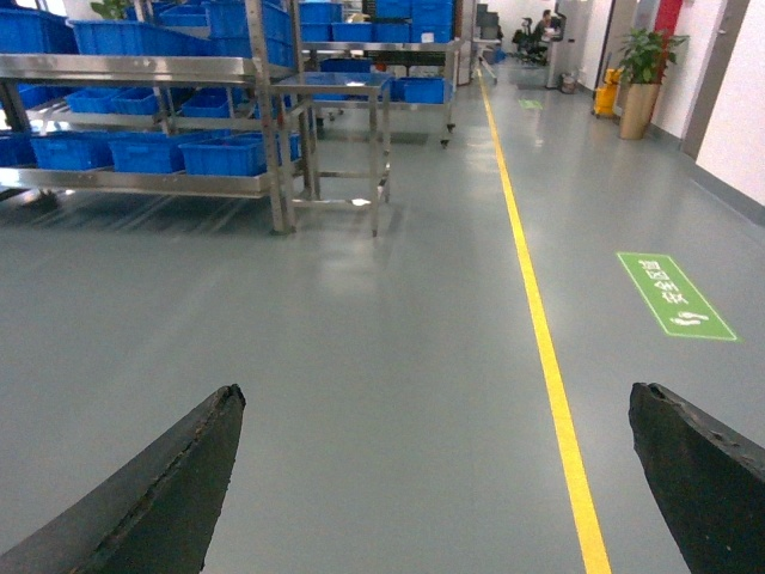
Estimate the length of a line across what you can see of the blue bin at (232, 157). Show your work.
Physical span ≈ 38.0 cm
Edge pixels: (184, 157), (264, 157)
Span in pixels = 264 − 184 = 80 px
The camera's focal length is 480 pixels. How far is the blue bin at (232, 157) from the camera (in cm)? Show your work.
Depth = focal length × physical span / span in pixels = 480 × 38.0 / 80 = 228.0 cm
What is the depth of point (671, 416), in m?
0.087
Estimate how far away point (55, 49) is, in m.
2.195
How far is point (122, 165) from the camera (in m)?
2.415
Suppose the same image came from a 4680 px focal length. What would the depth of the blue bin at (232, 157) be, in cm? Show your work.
Depth = focal length × physical span / span in pixels = 4680 × 38.0 / 80 = 2223.0 cm
